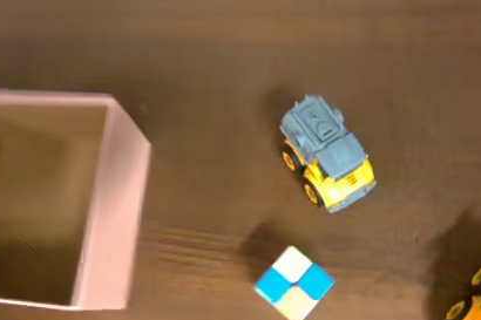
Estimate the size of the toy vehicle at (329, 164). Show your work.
True size ≈ 10.9 cm
Edge pixels: (293, 107), (354, 202)
Apparent size = √((354 - 293)² + (202 - 107)²) = 113 px
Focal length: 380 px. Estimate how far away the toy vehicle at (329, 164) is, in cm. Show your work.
Depth = focal length × true size / apparent size = 380 × 10.9 / 113 = 36.7 cm
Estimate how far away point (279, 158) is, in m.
0.420
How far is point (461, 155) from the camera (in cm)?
39.9
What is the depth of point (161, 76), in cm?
46.3
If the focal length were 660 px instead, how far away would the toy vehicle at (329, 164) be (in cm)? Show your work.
Depth = focal length × true size / apparent size = 660 × 10.9 / 113 = 63.7 cm
